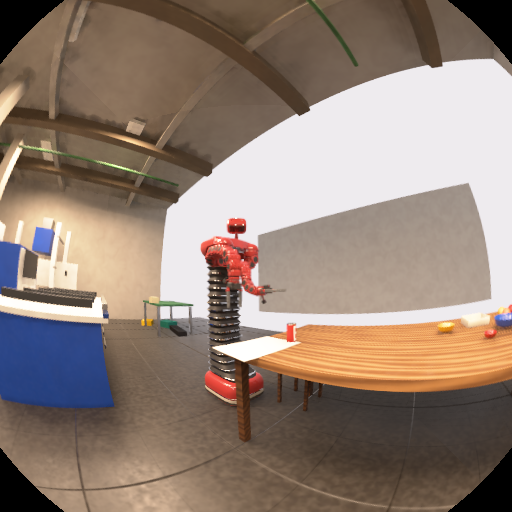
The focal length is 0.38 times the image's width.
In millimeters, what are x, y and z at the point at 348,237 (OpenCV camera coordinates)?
(3912, -782, 7484)

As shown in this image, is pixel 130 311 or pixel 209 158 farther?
pixel 130 311

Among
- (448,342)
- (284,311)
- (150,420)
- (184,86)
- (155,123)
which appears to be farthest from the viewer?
(284,311)

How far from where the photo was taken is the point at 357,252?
713.6cm

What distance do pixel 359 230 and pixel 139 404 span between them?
8396mm

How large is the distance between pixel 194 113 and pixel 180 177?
8.105 feet

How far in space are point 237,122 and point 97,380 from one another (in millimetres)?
4470

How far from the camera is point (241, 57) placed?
1.570 m

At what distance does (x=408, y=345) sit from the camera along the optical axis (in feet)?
2.263

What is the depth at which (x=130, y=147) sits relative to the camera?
303.0 centimetres

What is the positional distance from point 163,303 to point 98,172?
420.4 cm

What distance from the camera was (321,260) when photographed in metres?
8.272

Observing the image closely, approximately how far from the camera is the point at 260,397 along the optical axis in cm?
153.1

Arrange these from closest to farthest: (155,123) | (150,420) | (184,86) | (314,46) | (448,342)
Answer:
1. (448,342)
2. (150,420)
3. (314,46)
4. (184,86)
5. (155,123)

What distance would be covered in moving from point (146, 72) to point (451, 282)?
388.37 inches

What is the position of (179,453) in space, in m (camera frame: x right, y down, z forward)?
(-0.475, 1.226, 0.670)

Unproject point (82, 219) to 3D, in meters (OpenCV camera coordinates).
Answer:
(-5.922, -1.246, 4.604)

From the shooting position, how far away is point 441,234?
4.683 meters

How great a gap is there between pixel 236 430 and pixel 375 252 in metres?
7.538

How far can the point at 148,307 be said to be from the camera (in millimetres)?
6088

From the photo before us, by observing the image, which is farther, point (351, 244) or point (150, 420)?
point (351, 244)

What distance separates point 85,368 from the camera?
90.6 cm

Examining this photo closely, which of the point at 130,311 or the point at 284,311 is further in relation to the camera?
the point at 284,311
